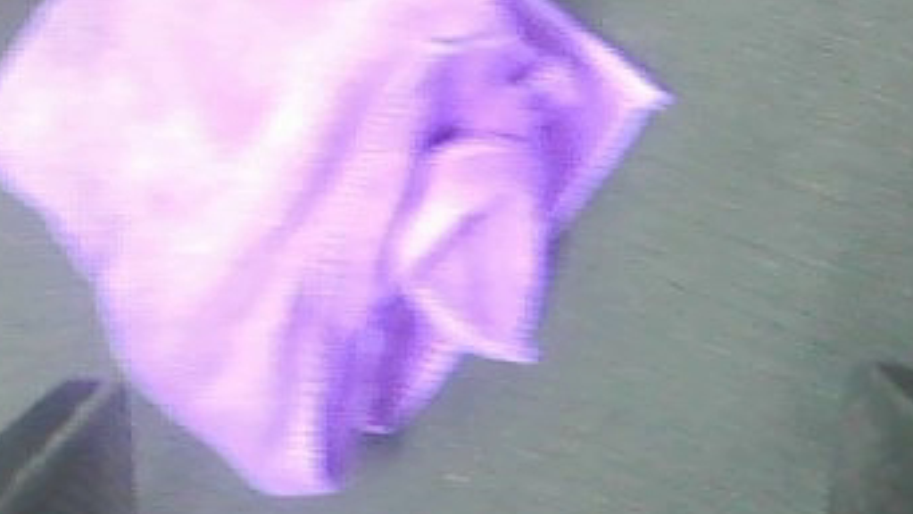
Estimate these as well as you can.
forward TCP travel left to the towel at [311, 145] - 9.3 inches.
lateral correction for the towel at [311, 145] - 1.5 inches left.
